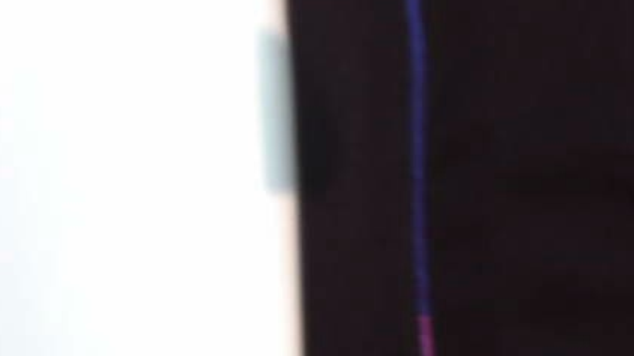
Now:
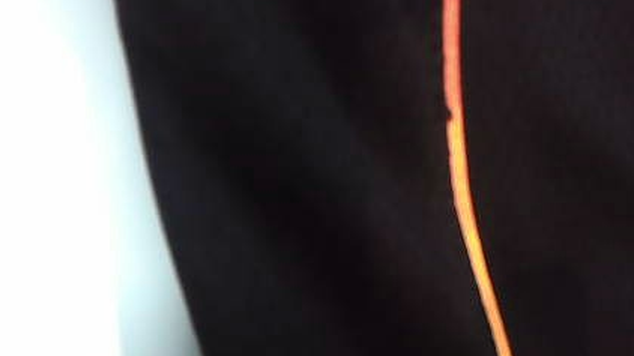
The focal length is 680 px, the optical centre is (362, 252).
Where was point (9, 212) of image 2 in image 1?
out of view
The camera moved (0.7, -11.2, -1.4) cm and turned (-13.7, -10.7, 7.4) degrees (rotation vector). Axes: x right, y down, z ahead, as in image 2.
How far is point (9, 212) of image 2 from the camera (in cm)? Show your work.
Same point in image 1: out of view, so can't triangulate
Depth by eye ~ 9.3 cm
